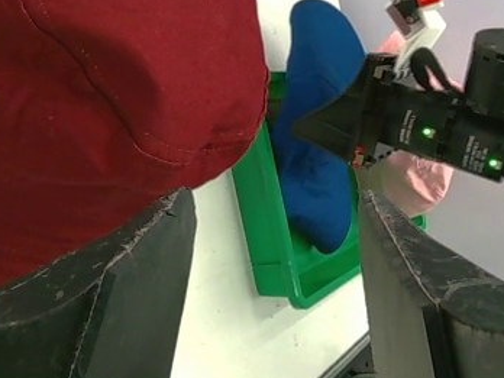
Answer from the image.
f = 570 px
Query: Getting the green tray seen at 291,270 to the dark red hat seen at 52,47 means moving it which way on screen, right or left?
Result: left
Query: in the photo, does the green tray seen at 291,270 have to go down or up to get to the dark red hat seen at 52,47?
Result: up
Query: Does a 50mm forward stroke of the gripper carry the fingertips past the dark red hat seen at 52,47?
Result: no
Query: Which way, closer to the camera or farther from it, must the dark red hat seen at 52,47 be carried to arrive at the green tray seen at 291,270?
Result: farther
